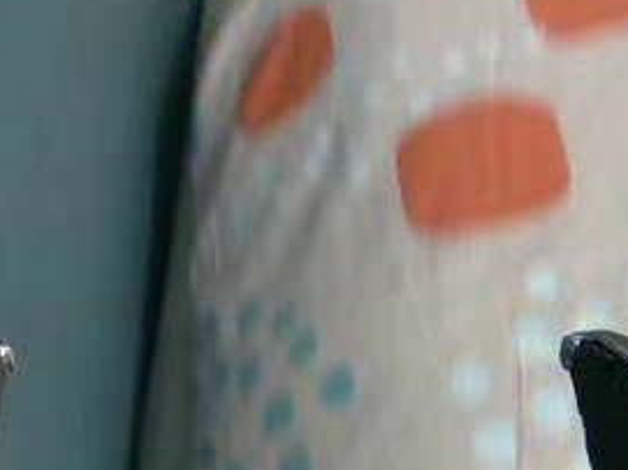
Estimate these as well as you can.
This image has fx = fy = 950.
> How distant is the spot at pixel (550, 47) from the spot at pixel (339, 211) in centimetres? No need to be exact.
about 10 centimeters
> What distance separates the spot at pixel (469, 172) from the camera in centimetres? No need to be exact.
about 34 centimeters
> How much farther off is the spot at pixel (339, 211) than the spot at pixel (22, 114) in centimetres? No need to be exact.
about 8 centimeters
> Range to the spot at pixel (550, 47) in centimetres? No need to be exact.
about 36 centimeters
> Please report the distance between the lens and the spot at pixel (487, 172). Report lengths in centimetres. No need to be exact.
about 34 centimeters
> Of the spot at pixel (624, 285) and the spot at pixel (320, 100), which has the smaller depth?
the spot at pixel (624, 285)
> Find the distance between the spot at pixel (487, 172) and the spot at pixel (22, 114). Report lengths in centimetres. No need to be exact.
about 16 centimeters
